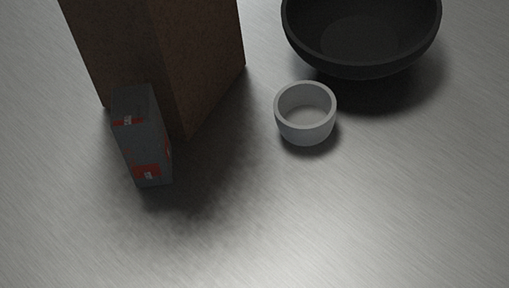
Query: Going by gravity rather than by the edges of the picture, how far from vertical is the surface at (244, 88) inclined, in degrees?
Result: 90°
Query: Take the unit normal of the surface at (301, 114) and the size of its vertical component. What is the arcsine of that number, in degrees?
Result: 90°
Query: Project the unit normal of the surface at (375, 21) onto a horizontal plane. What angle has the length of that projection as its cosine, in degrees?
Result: 89°
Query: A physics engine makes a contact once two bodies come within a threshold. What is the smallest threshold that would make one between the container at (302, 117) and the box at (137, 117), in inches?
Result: 2 inches
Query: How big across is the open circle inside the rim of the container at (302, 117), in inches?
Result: 1 inch
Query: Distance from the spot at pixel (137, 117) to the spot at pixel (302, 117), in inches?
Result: 4 inches
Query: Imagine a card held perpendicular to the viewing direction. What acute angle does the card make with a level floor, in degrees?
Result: 37°
